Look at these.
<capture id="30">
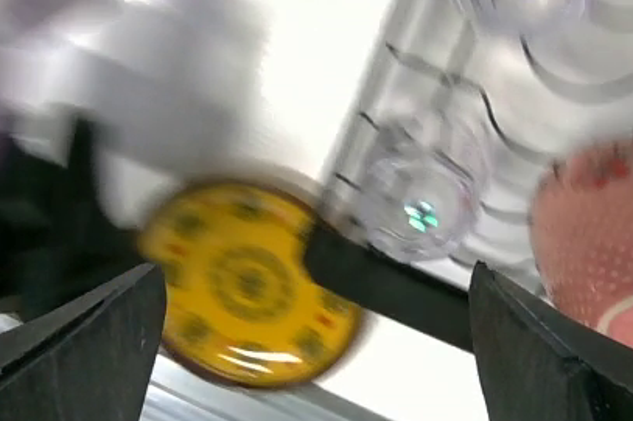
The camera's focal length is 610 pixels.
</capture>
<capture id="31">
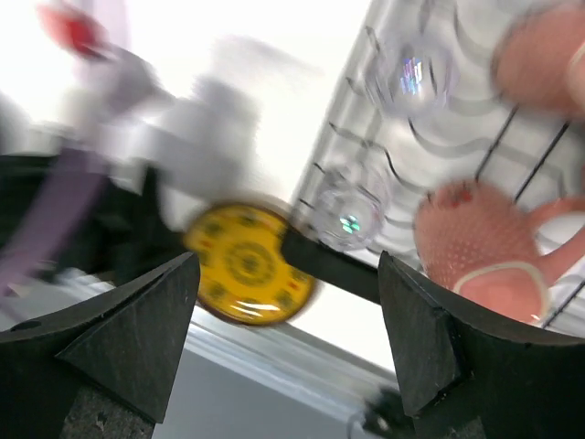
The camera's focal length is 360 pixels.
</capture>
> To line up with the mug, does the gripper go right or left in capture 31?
Right
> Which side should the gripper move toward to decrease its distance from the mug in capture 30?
Right
